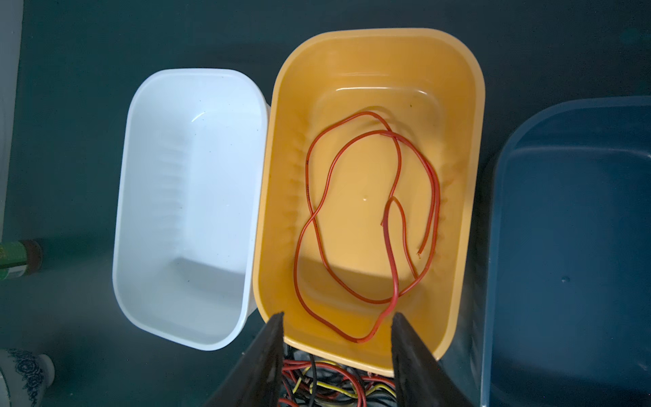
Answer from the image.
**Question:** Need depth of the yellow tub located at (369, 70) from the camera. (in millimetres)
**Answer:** 215 mm

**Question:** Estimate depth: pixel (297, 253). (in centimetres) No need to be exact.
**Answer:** 25 cm

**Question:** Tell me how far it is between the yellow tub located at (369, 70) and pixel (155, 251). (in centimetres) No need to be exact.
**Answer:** 31 cm

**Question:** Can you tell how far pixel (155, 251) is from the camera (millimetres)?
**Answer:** 272 mm

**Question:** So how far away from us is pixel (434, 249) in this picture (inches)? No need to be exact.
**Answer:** 8 in

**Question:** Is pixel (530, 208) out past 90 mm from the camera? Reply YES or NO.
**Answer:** YES

